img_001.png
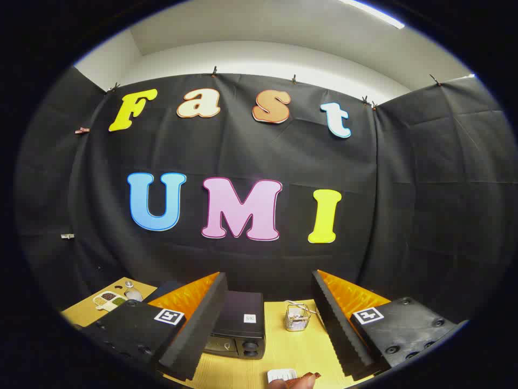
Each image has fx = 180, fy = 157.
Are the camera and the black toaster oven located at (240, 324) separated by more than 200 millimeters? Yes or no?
Yes.

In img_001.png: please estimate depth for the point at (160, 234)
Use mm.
About 717 millimeters.

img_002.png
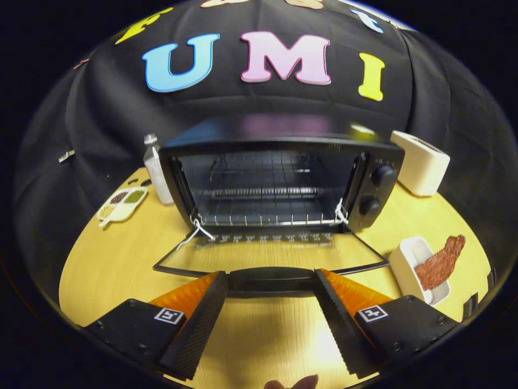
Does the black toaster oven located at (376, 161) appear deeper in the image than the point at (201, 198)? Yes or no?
No.

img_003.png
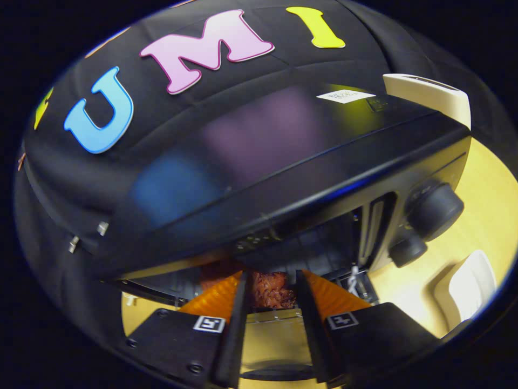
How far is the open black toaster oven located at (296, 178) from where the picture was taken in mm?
About 74 millimeters.

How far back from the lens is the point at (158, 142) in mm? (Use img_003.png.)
About 478 millimeters.

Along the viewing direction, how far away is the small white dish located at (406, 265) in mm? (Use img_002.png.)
About 174 millimeters.

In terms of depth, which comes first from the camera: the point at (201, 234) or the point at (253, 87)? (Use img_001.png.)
The point at (201, 234).

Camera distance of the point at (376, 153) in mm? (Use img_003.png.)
About 61 millimeters.

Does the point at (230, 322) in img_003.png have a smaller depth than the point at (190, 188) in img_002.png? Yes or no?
Yes.

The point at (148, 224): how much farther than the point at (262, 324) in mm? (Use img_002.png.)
About 169 millimeters.

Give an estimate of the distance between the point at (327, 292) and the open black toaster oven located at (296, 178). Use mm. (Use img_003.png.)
About 84 millimeters.

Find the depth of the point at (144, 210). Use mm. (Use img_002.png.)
About 387 millimeters.

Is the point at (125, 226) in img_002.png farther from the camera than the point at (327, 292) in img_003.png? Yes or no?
Yes.

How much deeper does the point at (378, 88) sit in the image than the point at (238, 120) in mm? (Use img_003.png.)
About 286 millimeters.

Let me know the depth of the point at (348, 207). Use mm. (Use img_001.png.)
About 830 millimeters.

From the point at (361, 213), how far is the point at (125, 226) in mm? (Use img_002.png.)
About 499 millimeters.

